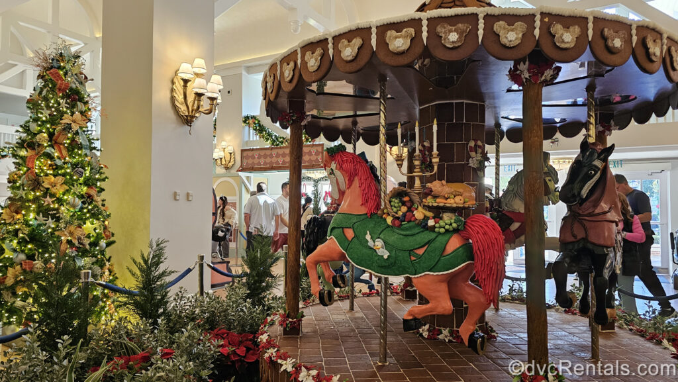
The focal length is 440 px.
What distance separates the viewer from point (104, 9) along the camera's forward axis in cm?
646

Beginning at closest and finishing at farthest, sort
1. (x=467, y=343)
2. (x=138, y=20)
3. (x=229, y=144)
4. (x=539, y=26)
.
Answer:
(x=539, y=26), (x=467, y=343), (x=138, y=20), (x=229, y=144)

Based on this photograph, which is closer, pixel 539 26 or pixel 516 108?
pixel 539 26

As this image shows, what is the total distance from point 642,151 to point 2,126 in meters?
15.8

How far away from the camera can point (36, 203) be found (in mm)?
4320

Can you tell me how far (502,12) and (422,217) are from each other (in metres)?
1.48

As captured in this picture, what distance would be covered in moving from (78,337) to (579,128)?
6.07 meters

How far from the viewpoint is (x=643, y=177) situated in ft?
40.3

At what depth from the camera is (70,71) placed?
15.3 ft

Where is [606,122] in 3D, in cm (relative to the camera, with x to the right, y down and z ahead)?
(291, -75, 480)

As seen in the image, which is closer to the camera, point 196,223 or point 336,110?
point 336,110

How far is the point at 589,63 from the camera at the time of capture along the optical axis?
11.0 ft

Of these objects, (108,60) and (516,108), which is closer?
(516,108)

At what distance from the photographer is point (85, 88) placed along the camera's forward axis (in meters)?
4.95

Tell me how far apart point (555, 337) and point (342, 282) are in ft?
6.59

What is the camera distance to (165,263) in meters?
6.17

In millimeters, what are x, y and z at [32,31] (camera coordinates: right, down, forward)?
(-9953, -5175, 14289)

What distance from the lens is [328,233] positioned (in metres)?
3.77

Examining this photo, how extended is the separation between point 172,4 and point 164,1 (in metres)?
0.15

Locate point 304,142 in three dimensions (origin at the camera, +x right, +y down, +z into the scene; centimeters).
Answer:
(-105, -151, 1355)

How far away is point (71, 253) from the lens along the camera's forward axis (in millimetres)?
4297

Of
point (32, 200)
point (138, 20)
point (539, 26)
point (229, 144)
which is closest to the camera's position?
point (539, 26)

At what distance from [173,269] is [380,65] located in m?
4.51
